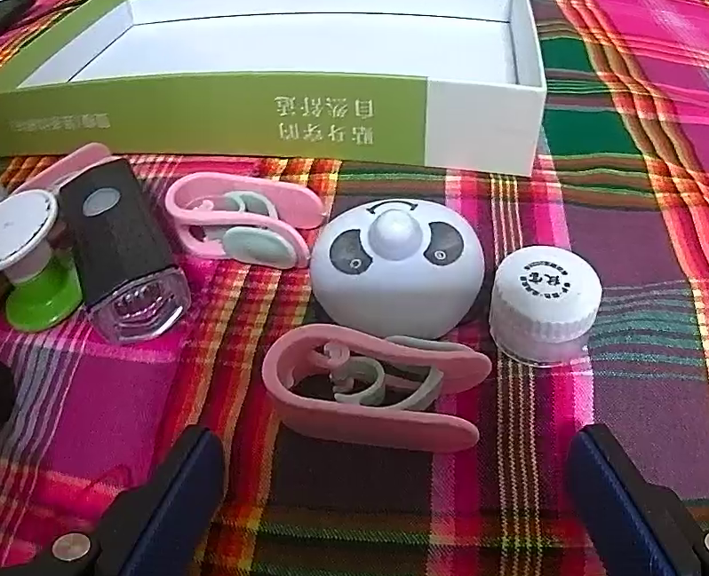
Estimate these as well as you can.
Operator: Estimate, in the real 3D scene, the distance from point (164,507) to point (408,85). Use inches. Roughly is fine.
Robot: Approx. 5 inches.
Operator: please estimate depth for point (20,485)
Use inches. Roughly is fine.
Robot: Approx. 5 inches.
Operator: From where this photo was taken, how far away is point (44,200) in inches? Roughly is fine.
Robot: Approx. 6 inches.
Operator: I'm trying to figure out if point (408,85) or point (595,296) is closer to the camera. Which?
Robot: Point (595,296).
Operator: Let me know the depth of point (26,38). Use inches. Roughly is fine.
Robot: Approx. 13 inches.
